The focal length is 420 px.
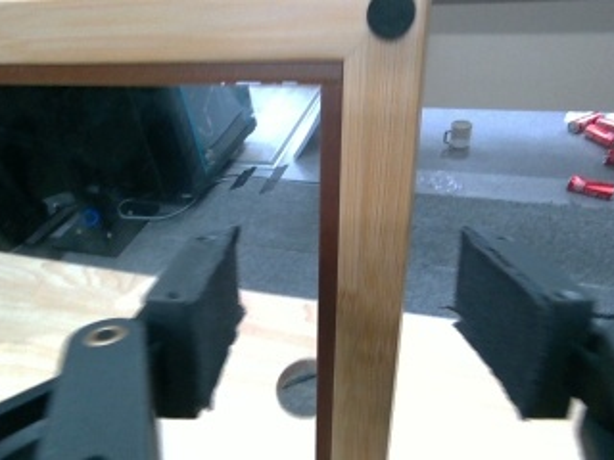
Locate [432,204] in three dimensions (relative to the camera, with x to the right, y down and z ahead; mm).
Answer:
(460, -95, 1516)

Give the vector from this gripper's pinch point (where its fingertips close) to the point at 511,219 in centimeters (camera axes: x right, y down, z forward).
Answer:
(68.5, -4.2, 129.2)

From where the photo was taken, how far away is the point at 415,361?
1.078 feet

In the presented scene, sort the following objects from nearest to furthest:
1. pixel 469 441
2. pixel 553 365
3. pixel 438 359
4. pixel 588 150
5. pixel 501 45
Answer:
pixel 553 365 → pixel 469 441 → pixel 438 359 → pixel 501 45 → pixel 588 150

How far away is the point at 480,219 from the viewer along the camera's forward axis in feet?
4.667

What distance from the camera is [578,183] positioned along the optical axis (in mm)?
1488

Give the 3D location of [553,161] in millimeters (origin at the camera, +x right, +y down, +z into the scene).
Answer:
(974, -269, 1622)

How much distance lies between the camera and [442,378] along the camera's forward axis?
0.315 meters

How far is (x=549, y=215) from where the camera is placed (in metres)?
1.396

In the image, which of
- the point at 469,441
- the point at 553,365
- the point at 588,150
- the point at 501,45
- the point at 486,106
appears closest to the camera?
the point at 553,365

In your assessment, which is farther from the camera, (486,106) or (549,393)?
(486,106)

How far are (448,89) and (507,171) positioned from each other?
0.480m

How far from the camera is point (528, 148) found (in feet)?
5.607

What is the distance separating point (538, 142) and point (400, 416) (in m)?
1.772

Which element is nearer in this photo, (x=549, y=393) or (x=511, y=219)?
(x=549, y=393)

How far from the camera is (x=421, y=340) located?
1.125ft

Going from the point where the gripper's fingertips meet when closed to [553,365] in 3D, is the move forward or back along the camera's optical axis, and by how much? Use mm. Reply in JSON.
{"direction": "back", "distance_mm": 40}

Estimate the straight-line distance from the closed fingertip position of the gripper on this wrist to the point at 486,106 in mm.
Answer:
1419

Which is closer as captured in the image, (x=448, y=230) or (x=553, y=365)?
(x=553, y=365)

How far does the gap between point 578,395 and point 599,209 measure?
162.4cm

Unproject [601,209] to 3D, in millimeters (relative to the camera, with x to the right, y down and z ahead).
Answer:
(999, -68, 1387)

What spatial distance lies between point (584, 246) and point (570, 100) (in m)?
0.452

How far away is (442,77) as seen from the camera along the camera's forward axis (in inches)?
51.91

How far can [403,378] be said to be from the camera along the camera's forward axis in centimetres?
31.9

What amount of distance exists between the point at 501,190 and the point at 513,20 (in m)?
0.596

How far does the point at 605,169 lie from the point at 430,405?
5.469 feet

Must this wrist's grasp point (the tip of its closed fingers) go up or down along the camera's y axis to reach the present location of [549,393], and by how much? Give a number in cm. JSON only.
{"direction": "down", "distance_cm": 2.3}
